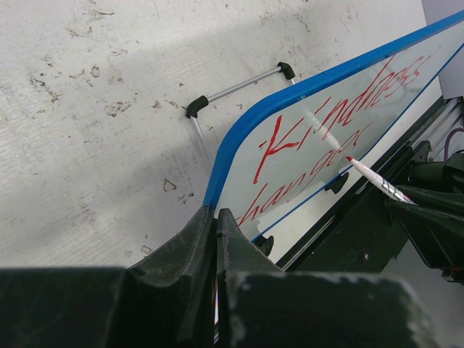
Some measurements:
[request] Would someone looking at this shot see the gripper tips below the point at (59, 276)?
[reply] no
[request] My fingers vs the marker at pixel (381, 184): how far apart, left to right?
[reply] right by 15.3 cm
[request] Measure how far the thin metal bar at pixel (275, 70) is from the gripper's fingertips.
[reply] 25.9 cm
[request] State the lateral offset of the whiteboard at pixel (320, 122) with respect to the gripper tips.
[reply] right by 5.5 cm
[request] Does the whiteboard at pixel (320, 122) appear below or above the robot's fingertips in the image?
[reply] above
